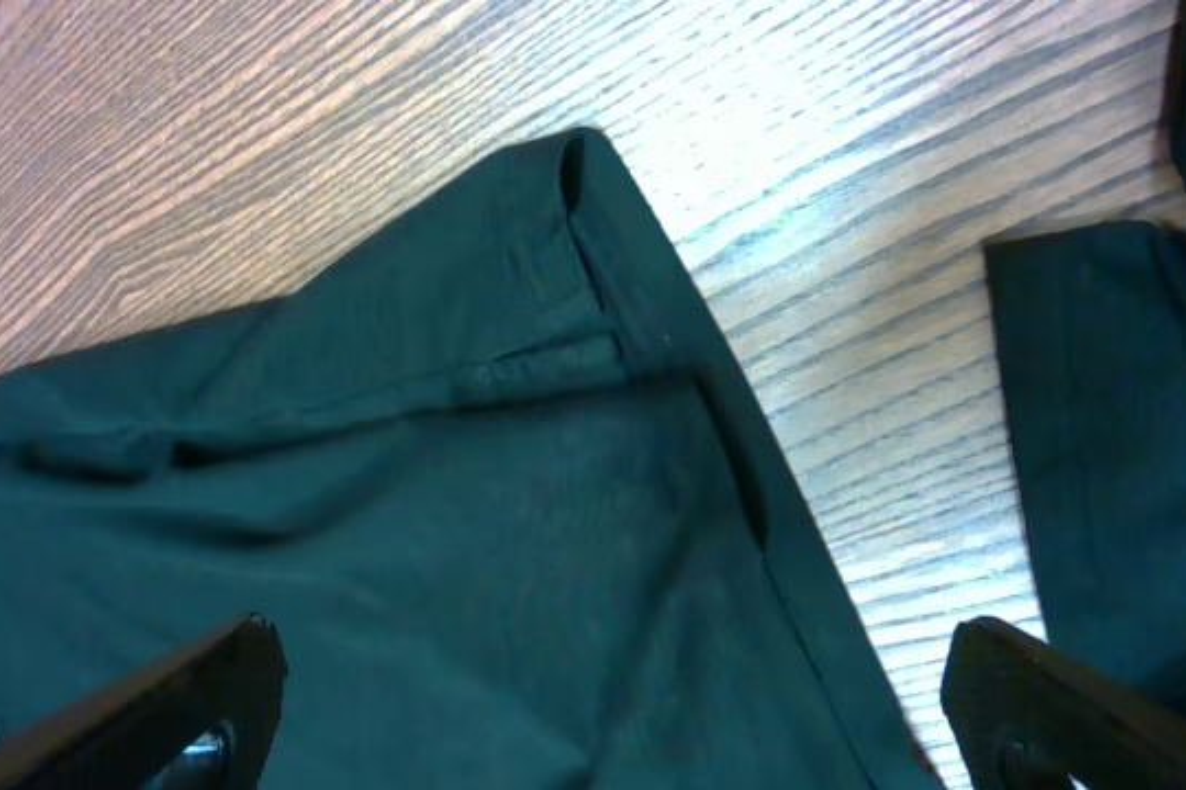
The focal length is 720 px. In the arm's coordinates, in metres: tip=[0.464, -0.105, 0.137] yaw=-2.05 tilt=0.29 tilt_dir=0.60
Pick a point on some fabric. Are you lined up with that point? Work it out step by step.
Fabric: pixel (1158, 330)
Going straight down, the gripper lands at: (729, 380)
Error right in the picture ≈ 0.112 m
Error up in the picture ≈ 0.025 m
Picture right, in the arm's axes = (cos(yaw), sin(yaw)) = (cos(-2.05), sin(-2.05)) = (-0.461, -0.887)
Picture up, in the arm's axes = (-sin(yaw), cos(yaw)) = (0.887, -0.461)
Move = error right · picture right + error up · picture up = 0.112 · (-0.461, -0.887) + 0.025 · (0.887, -0.461) = (-0.029, -0.111) m
New position = tip + move = (0.464, -0.105) + (-0.029, -0.111) = (0.435, -0.216) m
Distance to move = √((-0.029)² + (-0.111)²) = 0.115 m
Lined up (within 0.02 m)? 0.115 ≥ 0.02, so no
